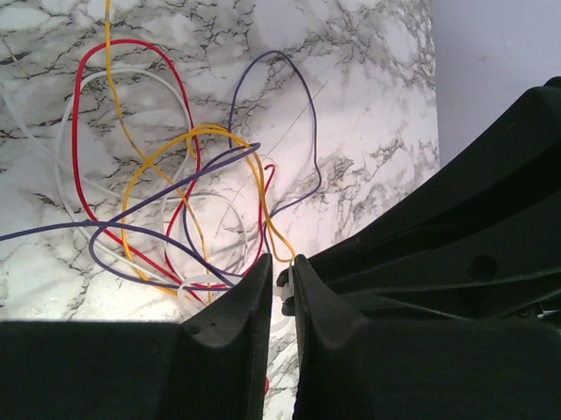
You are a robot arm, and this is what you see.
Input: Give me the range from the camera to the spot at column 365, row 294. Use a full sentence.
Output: The camera sees the spot at column 365, row 294 at a depth of 143 millimeters.
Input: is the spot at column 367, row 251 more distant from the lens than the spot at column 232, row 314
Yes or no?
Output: Yes.
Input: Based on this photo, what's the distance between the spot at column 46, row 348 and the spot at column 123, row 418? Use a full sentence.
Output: A straight line from the spot at column 46, row 348 to the spot at column 123, row 418 would be 10 millimeters long.
